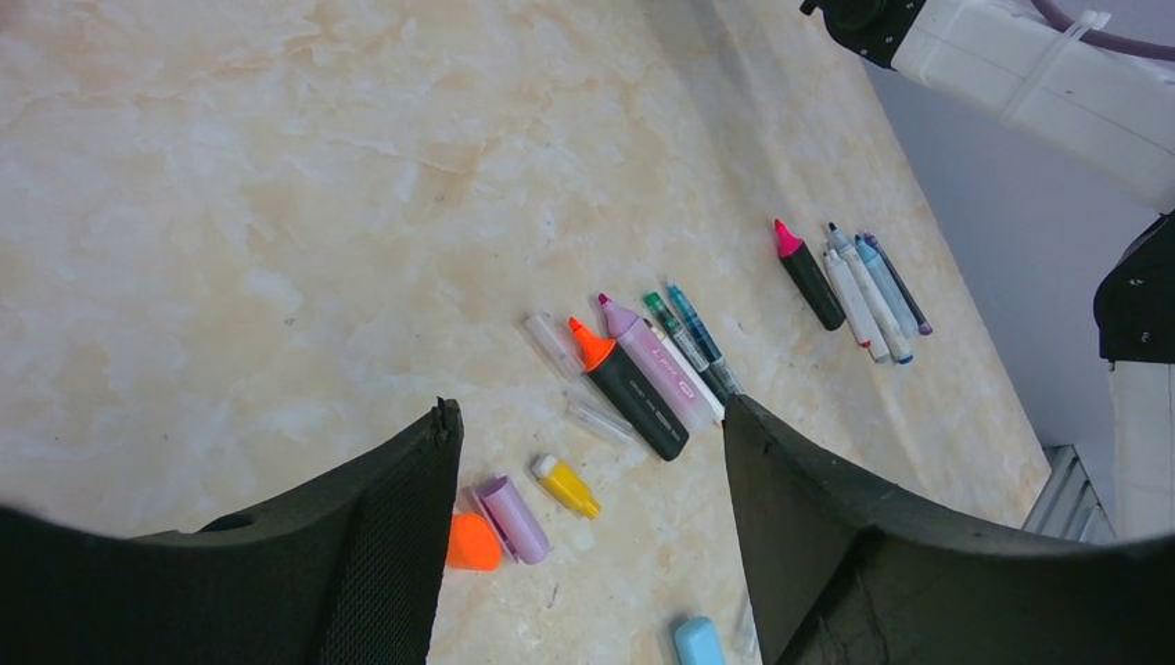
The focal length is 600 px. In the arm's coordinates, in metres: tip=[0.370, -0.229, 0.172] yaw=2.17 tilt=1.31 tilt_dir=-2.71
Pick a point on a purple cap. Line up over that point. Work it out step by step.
Purple cap: pixel (499, 499)
Where the gripper would land: (413, 485)
Offset right in the image ≈ 0.034 m
Offset up in the image ≈ -0.006 m
Image right, in the arm's axes = (cos(yaw), sin(yaw)) = (cos(2.17), sin(2.17)) = (-0.564, 0.826)
Image up, in the arm's axes = (-sin(yaw), cos(yaw)) = (-0.826, -0.564)
Move = offset right · image right + offset up · image up = 0.034 · (-0.564, 0.826) + (-0.006) · (-0.826, -0.564) = (-0.014, 0.031) m
Target = tip + move = (0.370, -0.229) + (-0.014, 0.031) = (0.356, -0.198) m
Distance to move = √((-0.014)² + 0.031²) = 0.034 m
Already lined up (within 0.02 m)? 0.034 ≥ 0.02, so no
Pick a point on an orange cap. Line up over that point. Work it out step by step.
Orange cap: pixel (475, 550)
Where the gripper would land: (413, 485)
Offset right in the image ≈ 0.022 m
Offset up in the image ≈ -0.028 m
Image right, in the arm's axes = (cos(yaw), sin(yaw)) = (cos(2.17), sin(2.17)) = (-0.564, 0.826)
Image up, in the arm's axes = (-sin(yaw), cos(yaw)) = (-0.826, -0.564)
Move = offset right · image right + offset up · image up = 0.022 · (-0.564, 0.826) + (-0.028) · (-0.826, -0.564) = (0.011, 0.034) m
Target = tip + move = (0.370, -0.229) + (0.011, 0.034) = (0.381, -0.195) m
Distance to move = √(0.011² + 0.034²) = 0.036 m
Already lined up (within 0.02 m)? 0.036 ≥ 0.02, so no
